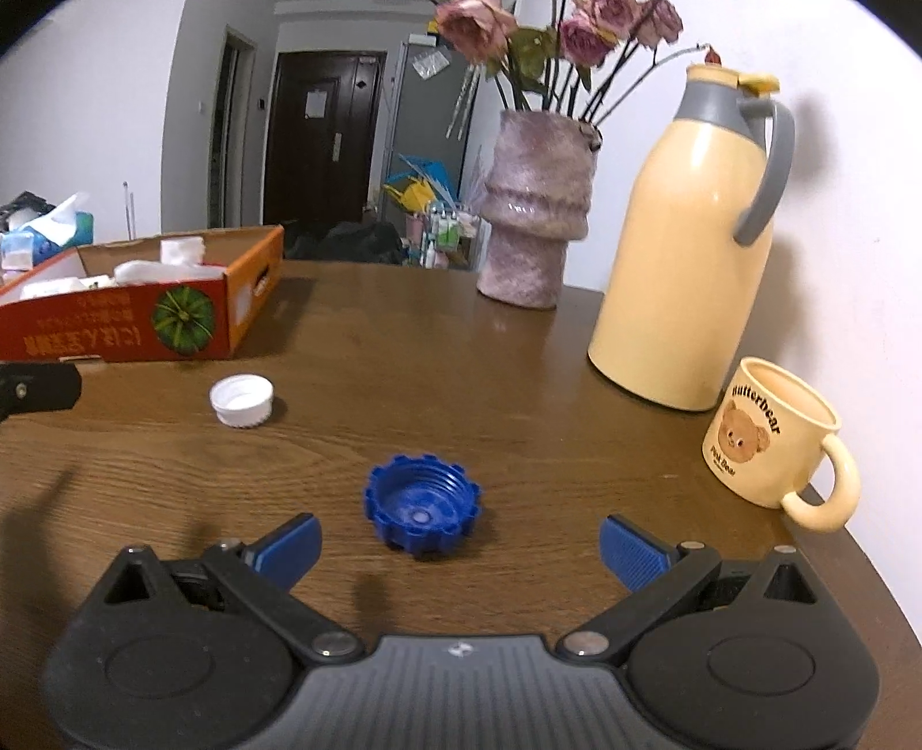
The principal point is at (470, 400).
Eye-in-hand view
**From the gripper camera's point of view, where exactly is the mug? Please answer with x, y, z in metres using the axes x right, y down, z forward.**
(0.202, 0.011, 0.230)

